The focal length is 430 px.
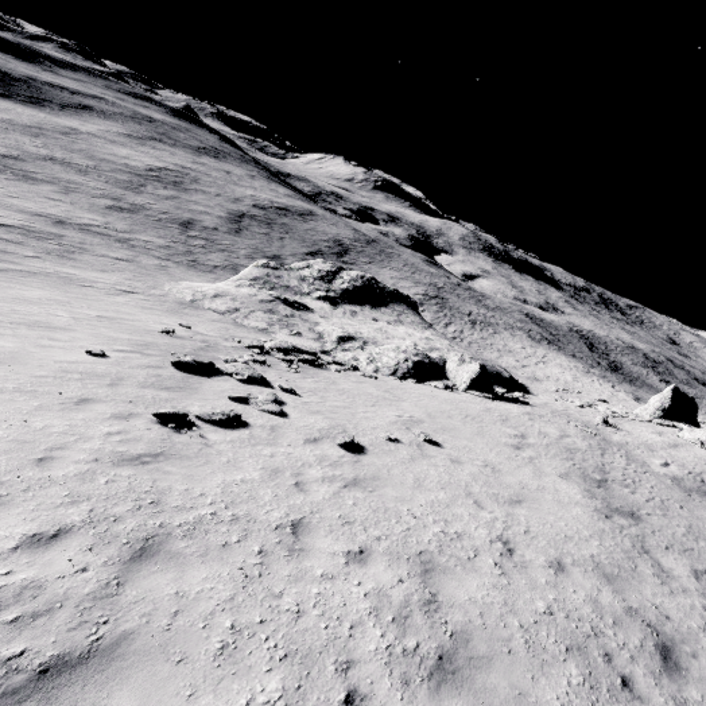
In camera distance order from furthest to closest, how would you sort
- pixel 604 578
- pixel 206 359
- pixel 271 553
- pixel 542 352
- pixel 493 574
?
pixel 542 352 > pixel 206 359 > pixel 604 578 > pixel 493 574 > pixel 271 553

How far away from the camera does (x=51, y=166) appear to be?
58.8 m

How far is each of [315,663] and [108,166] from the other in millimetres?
82198

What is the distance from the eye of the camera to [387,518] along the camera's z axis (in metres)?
8.05

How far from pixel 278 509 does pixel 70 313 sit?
47.8 ft

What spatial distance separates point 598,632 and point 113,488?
25.9ft

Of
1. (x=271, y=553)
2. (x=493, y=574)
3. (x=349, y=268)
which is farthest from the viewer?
(x=349, y=268)

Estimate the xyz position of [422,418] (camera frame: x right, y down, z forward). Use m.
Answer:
(2.52, 2.33, 15.27)

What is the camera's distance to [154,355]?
14956 millimetres

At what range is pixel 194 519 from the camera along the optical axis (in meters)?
6.65

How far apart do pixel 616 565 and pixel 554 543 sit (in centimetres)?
136

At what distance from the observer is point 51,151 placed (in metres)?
66.0

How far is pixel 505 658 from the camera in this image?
559cm

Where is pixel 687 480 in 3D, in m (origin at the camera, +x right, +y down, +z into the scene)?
(13.02, 4.94, 15.91)

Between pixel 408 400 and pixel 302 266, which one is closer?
pixel 408 400

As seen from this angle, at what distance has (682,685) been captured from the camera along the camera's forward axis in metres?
6.06

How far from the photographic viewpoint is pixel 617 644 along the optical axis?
6.46m

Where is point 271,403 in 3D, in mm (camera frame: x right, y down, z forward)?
(-2264, 1423, 12403)

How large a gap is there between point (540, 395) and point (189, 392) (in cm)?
2963

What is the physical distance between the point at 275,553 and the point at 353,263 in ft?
229

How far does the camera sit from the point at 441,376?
25881 mm

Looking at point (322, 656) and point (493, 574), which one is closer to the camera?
point (322, 656)

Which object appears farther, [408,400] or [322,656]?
[408,400]
